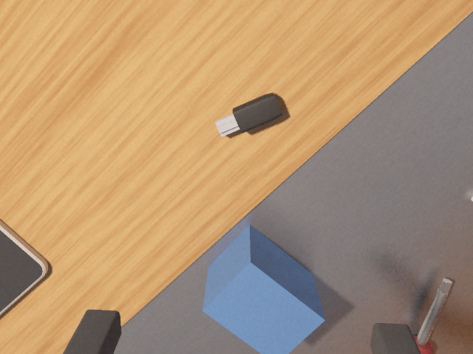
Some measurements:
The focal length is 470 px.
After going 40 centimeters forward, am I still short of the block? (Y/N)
N
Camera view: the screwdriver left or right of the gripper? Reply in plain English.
I'd say right.
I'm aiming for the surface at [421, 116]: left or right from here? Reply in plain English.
Right for the surface at [421, 116].
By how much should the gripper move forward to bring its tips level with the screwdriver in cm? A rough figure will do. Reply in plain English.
That'd be 22 centimeters.
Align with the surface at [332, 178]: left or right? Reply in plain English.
Right.
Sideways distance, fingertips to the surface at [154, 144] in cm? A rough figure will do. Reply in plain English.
My estimate is 8 centimeters to the left.
